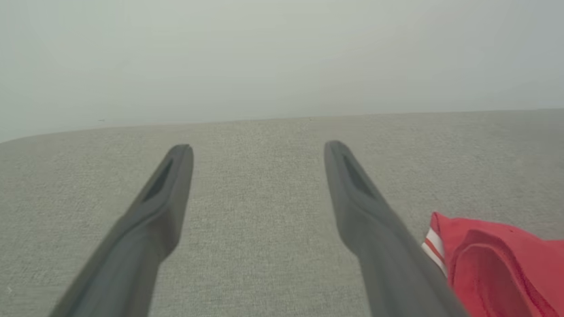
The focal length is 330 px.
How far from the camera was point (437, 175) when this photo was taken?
1.148 feet

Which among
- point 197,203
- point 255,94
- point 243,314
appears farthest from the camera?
point 255,94

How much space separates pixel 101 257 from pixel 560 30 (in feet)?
2.710

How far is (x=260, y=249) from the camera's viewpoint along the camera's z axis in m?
0.272

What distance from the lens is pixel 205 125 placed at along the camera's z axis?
18.53 inches

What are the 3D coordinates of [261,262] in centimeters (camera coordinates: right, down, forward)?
(-1.6, 7.9, 26.3)

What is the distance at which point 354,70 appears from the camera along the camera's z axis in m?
0.618

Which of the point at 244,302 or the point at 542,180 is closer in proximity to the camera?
the point at 244,302

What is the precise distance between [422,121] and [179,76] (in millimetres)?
417

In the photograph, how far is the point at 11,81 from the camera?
1.903ft

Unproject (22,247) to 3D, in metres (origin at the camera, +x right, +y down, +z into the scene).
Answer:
(-0.216, 0.074, 0.275)

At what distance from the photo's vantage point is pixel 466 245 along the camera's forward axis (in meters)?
0.210

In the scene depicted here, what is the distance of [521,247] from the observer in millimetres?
191

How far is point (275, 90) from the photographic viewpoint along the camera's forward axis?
2.065 ft

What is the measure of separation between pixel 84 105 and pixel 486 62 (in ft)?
2.549

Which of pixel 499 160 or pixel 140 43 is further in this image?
pixel 140 43

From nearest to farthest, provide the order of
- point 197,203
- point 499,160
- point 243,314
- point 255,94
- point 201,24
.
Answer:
point 243,314
point 197,203
point 499,160
point 201,24
point 255,94

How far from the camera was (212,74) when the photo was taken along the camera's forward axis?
1.972 feet

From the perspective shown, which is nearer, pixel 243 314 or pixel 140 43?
pixel 243 314

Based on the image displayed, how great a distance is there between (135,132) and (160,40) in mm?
198

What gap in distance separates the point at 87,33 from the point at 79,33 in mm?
14

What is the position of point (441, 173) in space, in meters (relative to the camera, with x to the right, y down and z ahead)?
(0.166, 0.015, 0.352)

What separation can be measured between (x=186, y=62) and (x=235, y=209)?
1.230 ft
